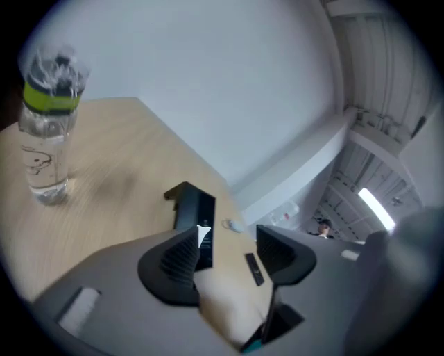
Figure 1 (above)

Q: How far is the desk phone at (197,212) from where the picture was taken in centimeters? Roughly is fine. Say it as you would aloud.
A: Twenty-one centimetres.
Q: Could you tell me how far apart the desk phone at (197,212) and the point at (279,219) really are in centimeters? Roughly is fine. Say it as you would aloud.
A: One hundred seventy-two centimetres.
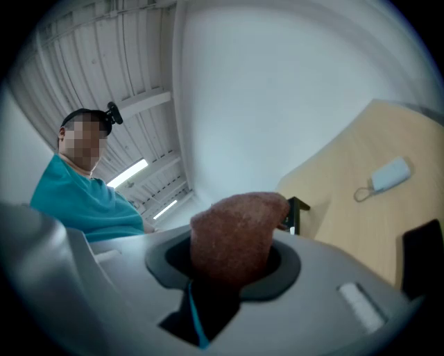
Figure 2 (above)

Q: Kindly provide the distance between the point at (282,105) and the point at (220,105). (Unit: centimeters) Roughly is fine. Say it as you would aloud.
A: Sixty-six centimetres.
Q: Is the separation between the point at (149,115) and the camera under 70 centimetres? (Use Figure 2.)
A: No.
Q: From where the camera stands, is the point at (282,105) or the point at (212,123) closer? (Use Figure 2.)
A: The point at (282,105).
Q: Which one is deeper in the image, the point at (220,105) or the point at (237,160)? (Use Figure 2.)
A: The point at (237,160).
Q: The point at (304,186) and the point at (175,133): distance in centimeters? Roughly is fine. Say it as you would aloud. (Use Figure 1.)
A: Two hundred forty-four centimetres.
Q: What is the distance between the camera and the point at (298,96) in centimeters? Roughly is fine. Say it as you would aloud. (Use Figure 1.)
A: Seventy-one centimetres.
